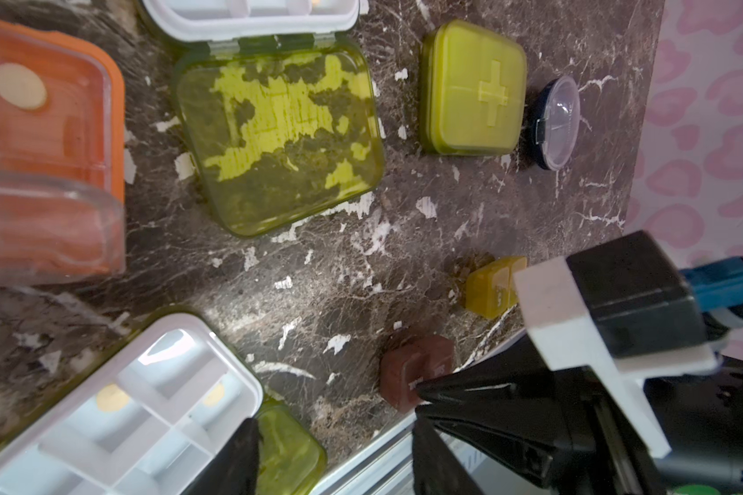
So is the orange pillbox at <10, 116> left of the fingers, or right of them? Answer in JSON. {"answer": "left"}
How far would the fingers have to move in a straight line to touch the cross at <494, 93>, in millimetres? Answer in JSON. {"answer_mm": 219}
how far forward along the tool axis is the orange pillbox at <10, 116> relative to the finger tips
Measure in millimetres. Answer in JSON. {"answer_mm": 34}
